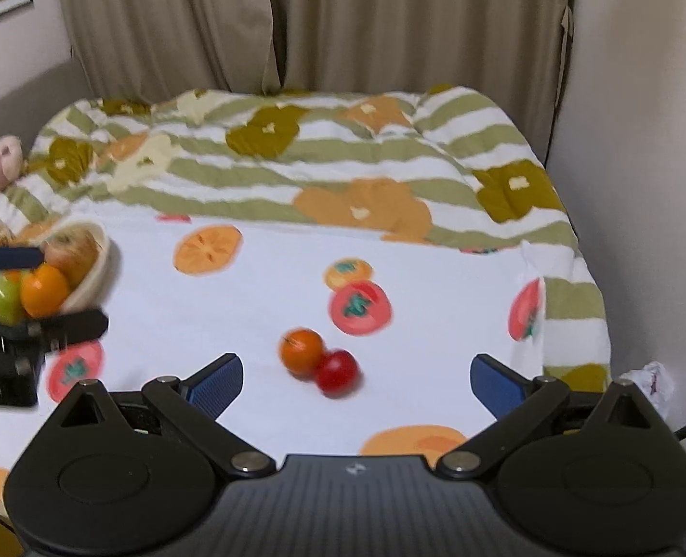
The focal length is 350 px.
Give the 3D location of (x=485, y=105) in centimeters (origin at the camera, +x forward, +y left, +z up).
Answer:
(88.5, -40.4, 49.4)

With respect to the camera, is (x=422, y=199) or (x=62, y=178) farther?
(x=62, y=178)

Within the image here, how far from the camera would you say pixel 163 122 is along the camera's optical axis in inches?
46.49

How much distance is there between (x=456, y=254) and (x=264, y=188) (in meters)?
0.541

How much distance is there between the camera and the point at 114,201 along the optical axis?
83.4cm

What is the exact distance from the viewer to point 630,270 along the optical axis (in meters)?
0.654

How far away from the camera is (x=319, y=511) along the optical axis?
0.146 ft

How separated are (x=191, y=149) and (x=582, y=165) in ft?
3.923

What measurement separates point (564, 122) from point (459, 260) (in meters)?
1.069

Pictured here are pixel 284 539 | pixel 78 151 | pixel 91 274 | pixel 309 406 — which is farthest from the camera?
pixel 78 151

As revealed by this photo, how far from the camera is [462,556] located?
0.113ft

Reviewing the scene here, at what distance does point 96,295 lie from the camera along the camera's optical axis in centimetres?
35.1

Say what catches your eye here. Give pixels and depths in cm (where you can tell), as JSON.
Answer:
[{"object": "small orange fruit", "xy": [301, 352], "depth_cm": 27.0}, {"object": "red fruit", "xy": [337, 371], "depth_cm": 26.2}, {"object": "crumpled white wad", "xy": [650, 381], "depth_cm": 47.1}, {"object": "green fruit", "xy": [5, 301]}, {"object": "yellowish-red apple", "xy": [72, 253], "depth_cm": 32.0}, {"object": "cream bowl", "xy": [96, 275], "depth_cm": 33.5}]

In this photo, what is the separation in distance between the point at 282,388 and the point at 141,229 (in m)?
0.315

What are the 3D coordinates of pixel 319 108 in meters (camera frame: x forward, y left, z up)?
(1.067, 0.078, 0.548)

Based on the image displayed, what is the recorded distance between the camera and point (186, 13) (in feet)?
3.302

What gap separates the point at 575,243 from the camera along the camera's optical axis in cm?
55.8

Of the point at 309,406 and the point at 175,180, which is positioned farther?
the point at 175,180
